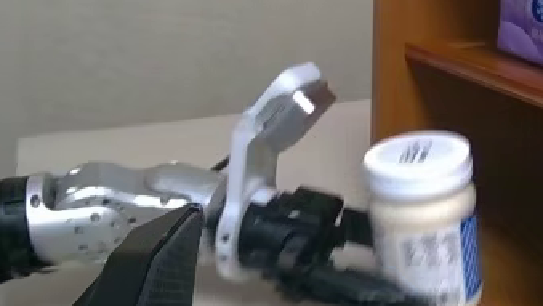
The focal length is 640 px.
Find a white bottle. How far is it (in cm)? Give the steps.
Position in the image: (417, 172)
Opposite edges: (374, 236), (476, 225)
Span in the image = √((476 − 374)² + (236 − 225)²) = 103 px
Physical span ≈ 5.1 cm
Distance from the camera = focal length × physical span / span in the image = 640 × 5.1 / 103 = 31.7 cm
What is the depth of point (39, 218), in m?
0.337
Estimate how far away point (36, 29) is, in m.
0.860
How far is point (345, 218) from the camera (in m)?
0.362
